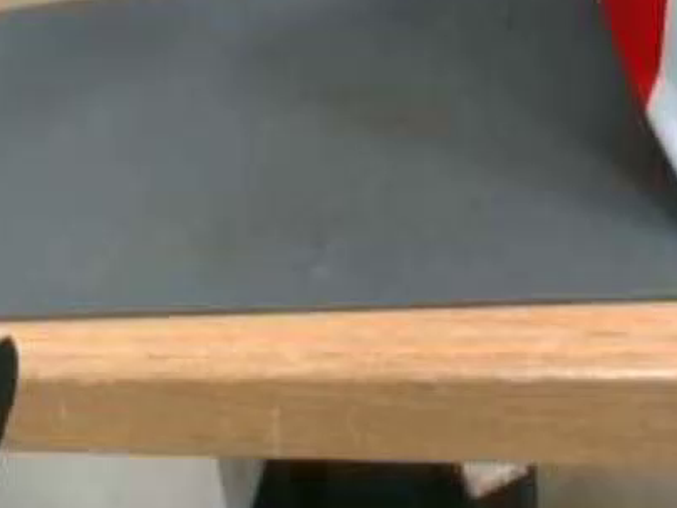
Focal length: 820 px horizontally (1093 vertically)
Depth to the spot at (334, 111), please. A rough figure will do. That's 15 in.
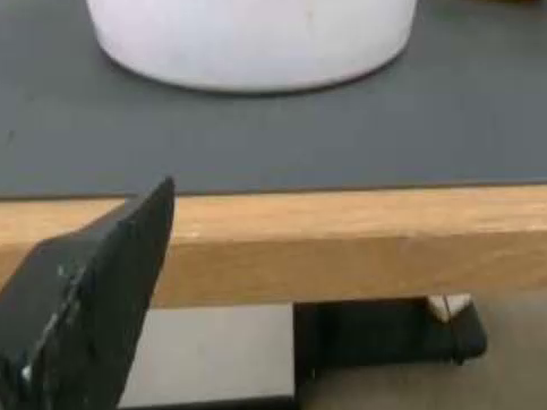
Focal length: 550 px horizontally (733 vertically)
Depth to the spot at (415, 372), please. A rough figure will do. That's 50 in.
